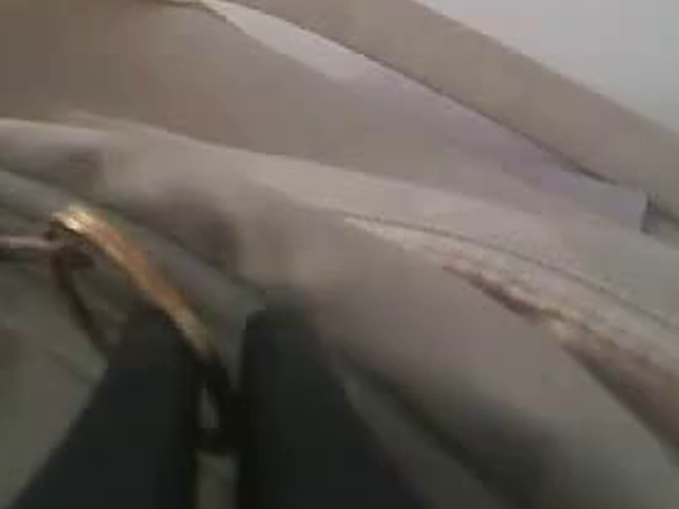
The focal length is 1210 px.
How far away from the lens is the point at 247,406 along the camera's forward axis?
0.327 feet

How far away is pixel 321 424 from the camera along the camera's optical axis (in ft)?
0.315

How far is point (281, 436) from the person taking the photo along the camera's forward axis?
0.308ft

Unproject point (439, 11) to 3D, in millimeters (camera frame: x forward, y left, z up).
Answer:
(331, -28, 66)

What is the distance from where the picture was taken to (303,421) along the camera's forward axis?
0.096 m

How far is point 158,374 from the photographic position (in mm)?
101

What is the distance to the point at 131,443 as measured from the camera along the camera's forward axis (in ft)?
0.297

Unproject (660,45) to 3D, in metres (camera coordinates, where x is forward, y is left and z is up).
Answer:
(0.311, -0.081, 0.053)

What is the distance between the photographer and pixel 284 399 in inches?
3.90

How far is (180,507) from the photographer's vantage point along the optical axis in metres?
0.086

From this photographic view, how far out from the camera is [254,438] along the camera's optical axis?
0.095m
